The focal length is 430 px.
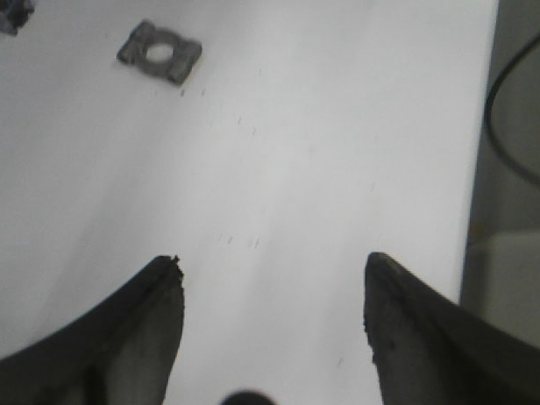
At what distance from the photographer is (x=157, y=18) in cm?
34.0

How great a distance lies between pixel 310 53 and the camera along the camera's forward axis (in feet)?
1.088

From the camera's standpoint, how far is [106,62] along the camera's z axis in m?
0.321

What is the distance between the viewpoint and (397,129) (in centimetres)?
30.8

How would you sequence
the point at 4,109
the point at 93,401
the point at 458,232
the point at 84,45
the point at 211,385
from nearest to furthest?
the point at 93,401 → the point at 211,385 → the point at 458,232 → the point at 4,109 → the point at 84,45

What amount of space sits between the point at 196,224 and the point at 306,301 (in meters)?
0.083

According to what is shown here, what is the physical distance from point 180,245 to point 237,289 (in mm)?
45

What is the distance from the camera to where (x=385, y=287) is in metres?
0.104

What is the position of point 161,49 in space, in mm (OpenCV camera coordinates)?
(-82, -116, 324)

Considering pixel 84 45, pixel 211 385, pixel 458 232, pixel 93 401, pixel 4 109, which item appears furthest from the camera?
pixel 84 45

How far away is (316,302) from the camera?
10.25 inches

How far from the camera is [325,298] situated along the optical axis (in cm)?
26.1

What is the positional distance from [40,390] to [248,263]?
208mm

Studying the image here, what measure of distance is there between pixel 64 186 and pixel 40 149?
0.034 metres

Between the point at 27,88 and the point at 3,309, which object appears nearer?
the point at 3,309

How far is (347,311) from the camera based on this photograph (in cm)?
25.9

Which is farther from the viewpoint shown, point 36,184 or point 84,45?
point 84,45

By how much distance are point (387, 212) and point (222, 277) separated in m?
0.114

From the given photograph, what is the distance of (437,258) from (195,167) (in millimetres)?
167

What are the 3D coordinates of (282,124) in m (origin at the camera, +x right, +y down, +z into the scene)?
(0.009, -0.056, 0.306)

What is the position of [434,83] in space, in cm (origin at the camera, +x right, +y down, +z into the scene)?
(12.4, -9.0, 32.4)

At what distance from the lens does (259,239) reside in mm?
274

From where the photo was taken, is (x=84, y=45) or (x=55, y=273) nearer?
(x=55, y=273)
